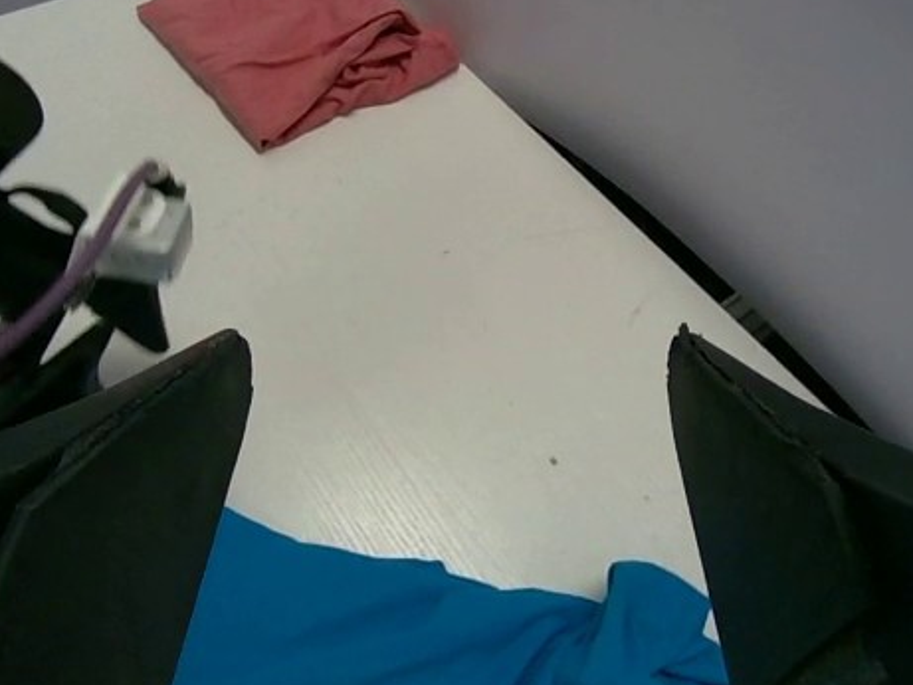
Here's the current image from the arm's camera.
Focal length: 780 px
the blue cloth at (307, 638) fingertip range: 42 centimetres
